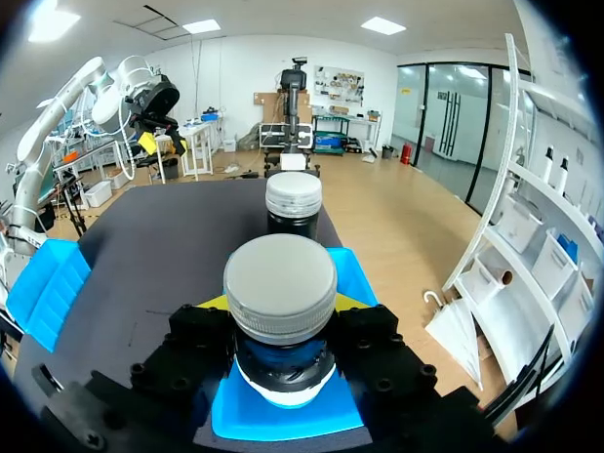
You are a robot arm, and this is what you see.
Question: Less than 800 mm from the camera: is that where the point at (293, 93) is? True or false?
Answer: False.

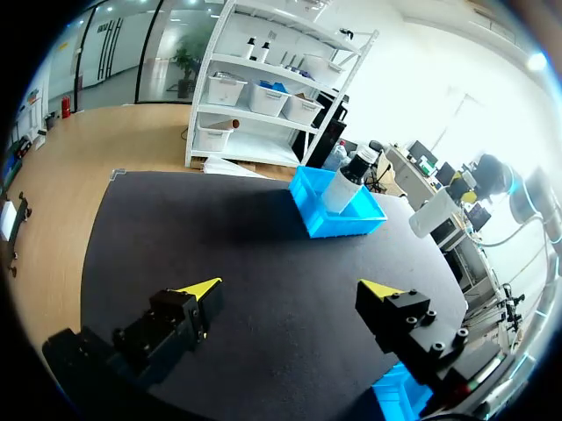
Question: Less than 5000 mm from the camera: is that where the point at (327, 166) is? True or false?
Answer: True.

